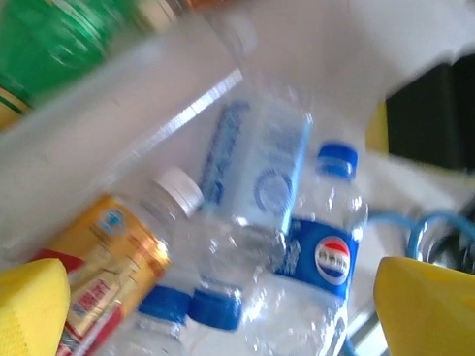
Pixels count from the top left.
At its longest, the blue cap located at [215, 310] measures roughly 3.1 centimetres.
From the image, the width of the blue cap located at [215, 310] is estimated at 1.8 centimetres.
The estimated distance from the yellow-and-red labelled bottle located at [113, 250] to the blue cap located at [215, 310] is 7.3 centimetres.
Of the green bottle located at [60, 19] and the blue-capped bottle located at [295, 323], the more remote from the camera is the blue-capped bottle.
